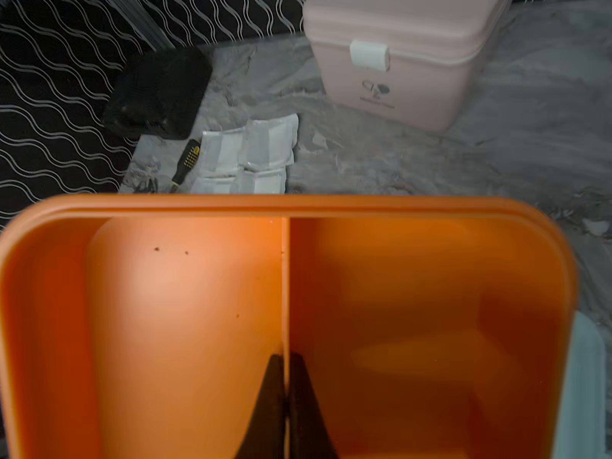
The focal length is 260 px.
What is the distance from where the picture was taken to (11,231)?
0.071 metres

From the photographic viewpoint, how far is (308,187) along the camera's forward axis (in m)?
0.429

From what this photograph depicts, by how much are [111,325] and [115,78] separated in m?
0.731

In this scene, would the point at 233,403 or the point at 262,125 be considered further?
the point at 262,125

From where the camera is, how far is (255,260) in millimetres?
107

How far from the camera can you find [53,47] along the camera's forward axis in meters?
0.481

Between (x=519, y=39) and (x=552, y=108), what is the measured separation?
120mm

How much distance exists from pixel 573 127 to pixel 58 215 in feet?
1.670

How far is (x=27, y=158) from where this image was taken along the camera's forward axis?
47.2cm

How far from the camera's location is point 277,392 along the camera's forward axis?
7.5 centimetres

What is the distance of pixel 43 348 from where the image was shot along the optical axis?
8.4 cm

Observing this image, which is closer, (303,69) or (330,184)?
(330,184)

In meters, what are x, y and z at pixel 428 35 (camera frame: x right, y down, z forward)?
(0.123, -0.183, 0.265)

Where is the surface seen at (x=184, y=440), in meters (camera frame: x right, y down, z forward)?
(-0.054, 0.087, 0.112)

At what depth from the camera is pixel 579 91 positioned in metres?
0.355

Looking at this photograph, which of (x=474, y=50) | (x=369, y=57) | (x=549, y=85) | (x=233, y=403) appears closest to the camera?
(x=233, y=403)

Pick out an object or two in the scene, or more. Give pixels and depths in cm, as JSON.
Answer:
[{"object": "screwdriver", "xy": [186, 163], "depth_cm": 50.9}]

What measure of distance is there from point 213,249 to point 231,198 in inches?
1.45
